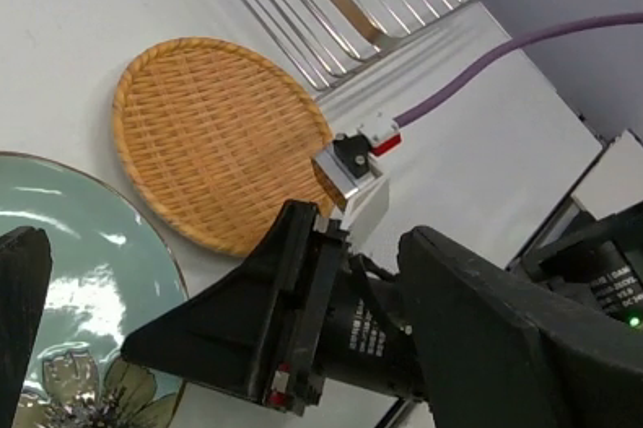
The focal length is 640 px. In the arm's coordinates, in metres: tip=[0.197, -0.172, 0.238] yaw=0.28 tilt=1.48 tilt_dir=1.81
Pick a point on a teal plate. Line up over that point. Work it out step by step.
Teal plate: pixel (93, 414)
Going straight down, the gripper lands at: (42, 414)
Error right in the picture ≈ 0.026 m
Error up in the picture ≈ 0.002 m
Picture right, in the arm's axes = (cos(yaw), sin(yaw)) = (cos(0.28), sin(0.28)) = (0.961, 0.276)
Picture up, in the arm's axes = (-sin(yaw), cos(yaw)) = (-0.276, 0.961)
Move = error right · picture right + error up · picture up = 0.026 · (0.961, 0.276) + 0.002 · (-0.276, 0.961) = (0.024, 0.009) m
New position = tip + move = (0.197, -0.172) + (0.024, 0.009) = (0.221, -0.163) m
Distance to move = √(0.024² + 0.009²) = 0.026 m
Lined up to begin with (within 0.02 m)? 0.026 ≥ 0.02, so no
